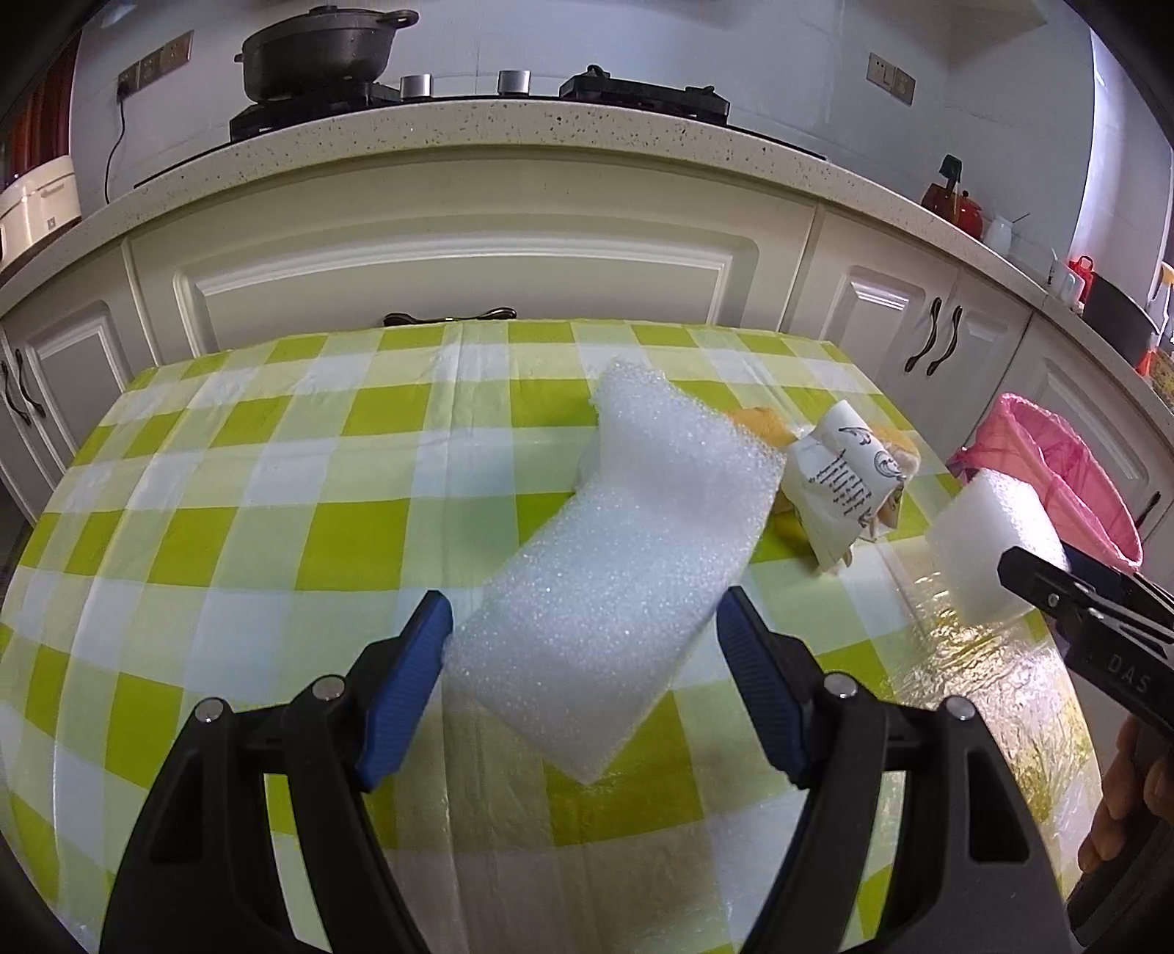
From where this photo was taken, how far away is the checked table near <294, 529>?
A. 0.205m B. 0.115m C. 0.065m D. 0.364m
A.
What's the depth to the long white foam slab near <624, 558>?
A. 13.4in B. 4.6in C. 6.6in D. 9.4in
B.
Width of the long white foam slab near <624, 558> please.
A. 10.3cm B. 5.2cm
B.
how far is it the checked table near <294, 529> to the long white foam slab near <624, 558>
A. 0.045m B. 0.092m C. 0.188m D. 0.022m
C.
